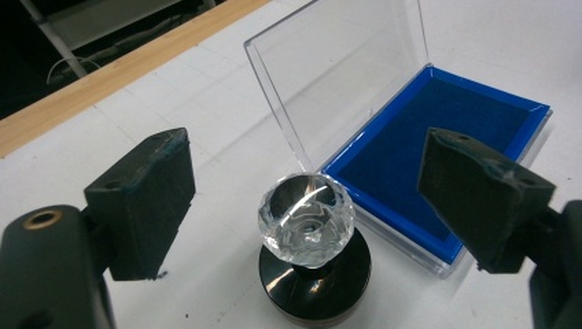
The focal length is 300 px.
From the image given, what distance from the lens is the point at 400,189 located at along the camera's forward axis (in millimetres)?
166

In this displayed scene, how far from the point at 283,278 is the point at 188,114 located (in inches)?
6.77

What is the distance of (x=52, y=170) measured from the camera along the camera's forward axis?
228 mm

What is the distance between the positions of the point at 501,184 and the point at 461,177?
0.045 feet

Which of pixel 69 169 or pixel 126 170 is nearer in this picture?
pixel 126 170

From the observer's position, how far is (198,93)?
0.268 meters

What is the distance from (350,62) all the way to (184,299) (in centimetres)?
16.8

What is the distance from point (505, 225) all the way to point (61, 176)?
0.896 ft

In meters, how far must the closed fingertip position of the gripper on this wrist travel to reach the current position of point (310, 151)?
0.084

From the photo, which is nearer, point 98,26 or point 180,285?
point 180,285

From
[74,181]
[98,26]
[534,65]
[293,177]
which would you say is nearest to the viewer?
[293,177]

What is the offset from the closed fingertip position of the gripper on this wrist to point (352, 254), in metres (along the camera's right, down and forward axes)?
(0.023, 0.046, 0.030)

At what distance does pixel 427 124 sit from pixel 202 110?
0.176m

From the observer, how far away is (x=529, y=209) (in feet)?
0.223

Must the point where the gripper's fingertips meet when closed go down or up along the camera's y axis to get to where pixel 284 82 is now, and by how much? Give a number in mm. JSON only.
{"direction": "up", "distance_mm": 38}

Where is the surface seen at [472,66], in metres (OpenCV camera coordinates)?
(0.152, -0.083, 0.248)

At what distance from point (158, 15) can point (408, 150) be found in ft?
5.755

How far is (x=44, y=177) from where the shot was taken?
0.736 ft

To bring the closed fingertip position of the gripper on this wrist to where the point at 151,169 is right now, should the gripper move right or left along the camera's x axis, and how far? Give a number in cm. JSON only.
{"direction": "left", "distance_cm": 4.0}

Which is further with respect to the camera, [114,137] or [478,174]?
[114,137]

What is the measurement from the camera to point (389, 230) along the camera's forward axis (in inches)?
6.19

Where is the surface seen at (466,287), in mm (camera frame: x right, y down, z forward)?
(85, 60, 145)

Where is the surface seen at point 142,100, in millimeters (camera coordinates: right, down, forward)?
(-136, -59, 271)

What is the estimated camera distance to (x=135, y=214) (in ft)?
0.224

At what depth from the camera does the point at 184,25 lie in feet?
1.301

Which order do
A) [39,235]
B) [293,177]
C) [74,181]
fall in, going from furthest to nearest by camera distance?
1. [74,181]
2. [293,177]
3. [39,235]

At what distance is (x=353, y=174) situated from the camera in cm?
17.5
